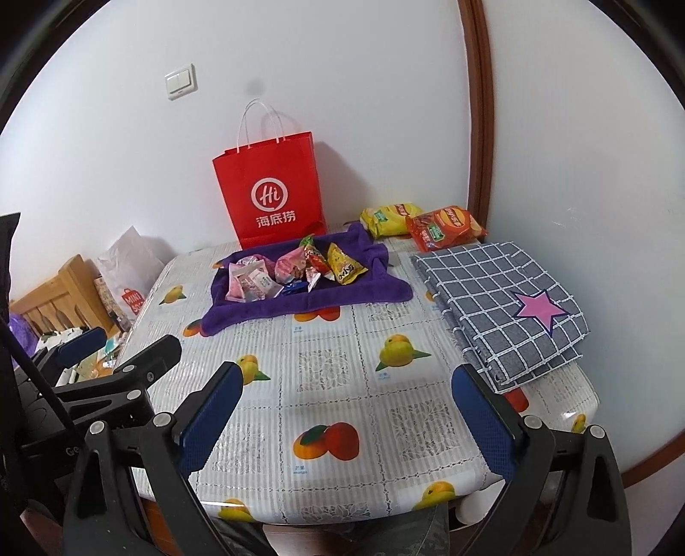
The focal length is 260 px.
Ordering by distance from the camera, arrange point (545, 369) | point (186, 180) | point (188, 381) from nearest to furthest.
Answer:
point (545, 369) < point (188, 381) < point (186, 180)

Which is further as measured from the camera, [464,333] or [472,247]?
[472,247]

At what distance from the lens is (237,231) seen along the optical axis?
0.608 metres

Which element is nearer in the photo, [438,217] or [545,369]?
[545,369]

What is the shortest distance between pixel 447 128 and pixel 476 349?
1.998ft

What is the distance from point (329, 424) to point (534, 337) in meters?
0.329

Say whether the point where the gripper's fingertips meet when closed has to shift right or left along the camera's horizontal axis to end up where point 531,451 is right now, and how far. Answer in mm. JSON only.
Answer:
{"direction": "right", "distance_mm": 54}

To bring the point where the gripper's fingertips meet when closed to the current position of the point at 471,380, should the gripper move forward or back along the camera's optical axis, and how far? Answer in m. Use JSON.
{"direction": "back", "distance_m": 0.030}

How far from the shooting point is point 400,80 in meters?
0.508

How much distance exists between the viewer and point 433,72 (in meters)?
0.492

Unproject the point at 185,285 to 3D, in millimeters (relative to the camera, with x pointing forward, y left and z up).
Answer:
(579, 414, 14)

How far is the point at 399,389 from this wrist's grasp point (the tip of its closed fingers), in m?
0.239

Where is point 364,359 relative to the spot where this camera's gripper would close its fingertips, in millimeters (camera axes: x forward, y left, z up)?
(255, -24, -66)

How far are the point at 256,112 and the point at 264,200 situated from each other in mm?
247

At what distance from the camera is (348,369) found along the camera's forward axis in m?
0.370

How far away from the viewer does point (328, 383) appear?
352mm

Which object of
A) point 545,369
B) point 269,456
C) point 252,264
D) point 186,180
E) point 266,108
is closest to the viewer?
point 269,456

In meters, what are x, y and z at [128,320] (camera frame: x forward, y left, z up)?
(0.670, 0.756, -0.101)

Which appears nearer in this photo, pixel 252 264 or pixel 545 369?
pixel 545 369

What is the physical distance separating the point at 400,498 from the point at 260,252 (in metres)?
0.571

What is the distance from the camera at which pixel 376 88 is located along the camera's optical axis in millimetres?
521

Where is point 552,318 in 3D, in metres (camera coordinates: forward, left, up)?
(0.348, -0.350, -0.047)

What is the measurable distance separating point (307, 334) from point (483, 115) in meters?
0.727

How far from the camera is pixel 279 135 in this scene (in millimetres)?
572

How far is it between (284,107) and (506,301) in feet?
2.163

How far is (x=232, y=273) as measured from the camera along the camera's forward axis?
471mm

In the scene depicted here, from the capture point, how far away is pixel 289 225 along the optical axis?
0.612 m
